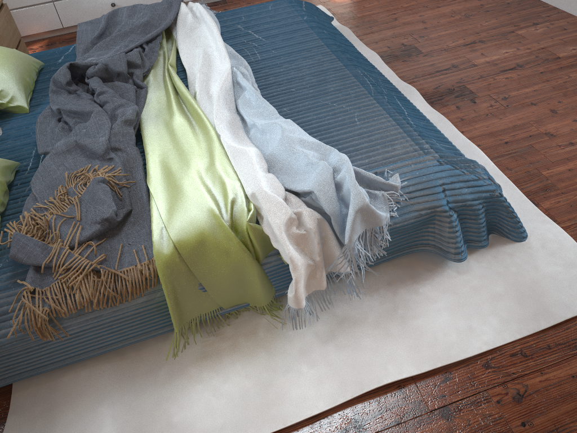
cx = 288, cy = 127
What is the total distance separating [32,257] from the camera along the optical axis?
1.37 m

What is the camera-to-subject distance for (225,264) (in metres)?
1.38

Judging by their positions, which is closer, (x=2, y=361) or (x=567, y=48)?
(x=2, y=361)

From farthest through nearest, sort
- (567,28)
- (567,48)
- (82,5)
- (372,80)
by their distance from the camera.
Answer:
1. (82,5)
2. (567,28)
3. (567,48)
4. (372,80)

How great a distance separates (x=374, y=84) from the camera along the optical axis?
2047mm

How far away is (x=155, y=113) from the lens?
74.7 inches

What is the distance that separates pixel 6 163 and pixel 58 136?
0.19 metres

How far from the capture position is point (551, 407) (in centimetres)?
123

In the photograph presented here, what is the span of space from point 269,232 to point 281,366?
378mm

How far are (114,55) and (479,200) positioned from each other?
158cm

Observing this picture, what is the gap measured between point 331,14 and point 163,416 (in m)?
2.70

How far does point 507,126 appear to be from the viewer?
2174mm

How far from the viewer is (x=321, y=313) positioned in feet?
4.90

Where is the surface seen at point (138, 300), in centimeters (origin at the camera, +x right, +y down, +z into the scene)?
(-42, 48, 137)

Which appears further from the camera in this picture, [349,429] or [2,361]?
[2,361]

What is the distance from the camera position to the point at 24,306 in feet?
4.40

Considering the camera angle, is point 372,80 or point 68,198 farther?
point 372,80

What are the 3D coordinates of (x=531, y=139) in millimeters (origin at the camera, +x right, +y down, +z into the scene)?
(1026, 52, 2080)

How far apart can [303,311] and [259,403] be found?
10.1 inches

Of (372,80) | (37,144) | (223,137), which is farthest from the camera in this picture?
(372,80)

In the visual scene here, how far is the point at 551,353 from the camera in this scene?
52.5 inches

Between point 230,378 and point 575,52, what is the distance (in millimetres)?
2384

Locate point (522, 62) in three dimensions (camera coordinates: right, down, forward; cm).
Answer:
(124, -34, 261)
